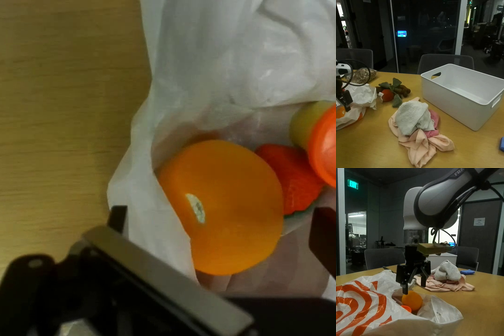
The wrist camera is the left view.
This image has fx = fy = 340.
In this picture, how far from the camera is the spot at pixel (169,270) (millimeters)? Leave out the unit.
95
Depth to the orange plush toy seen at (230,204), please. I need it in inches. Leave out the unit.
7.3
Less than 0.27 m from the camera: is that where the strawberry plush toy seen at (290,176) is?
Yes.
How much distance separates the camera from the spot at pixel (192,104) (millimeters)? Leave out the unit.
202
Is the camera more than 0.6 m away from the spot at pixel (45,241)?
No.
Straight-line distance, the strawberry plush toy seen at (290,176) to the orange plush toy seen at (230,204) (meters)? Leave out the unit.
0.051
